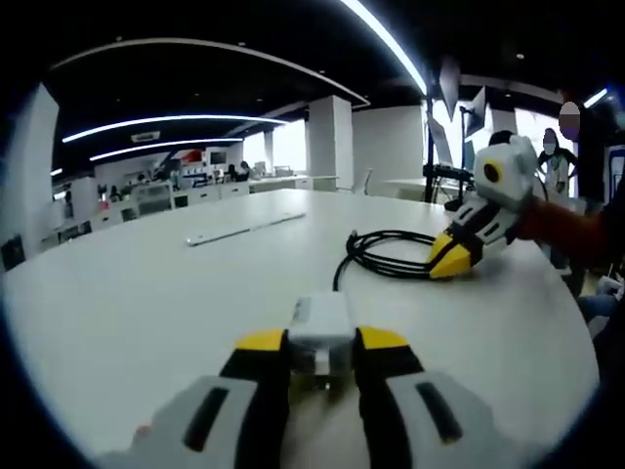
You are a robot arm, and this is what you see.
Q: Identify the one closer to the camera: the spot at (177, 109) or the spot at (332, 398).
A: The spot at (332, 398).
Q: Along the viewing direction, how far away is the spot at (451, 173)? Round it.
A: Around 0.7 metres.
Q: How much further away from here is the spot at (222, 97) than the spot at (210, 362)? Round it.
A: Around 3.2 metres.
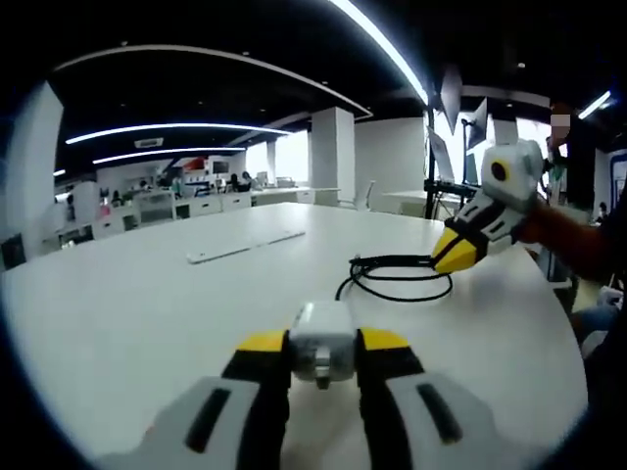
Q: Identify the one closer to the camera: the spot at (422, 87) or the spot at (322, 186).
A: The spot at (422, 87).
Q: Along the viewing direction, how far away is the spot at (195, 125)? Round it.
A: Around 3.8 metres.
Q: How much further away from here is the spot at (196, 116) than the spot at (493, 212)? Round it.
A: Around 3.4 metres.
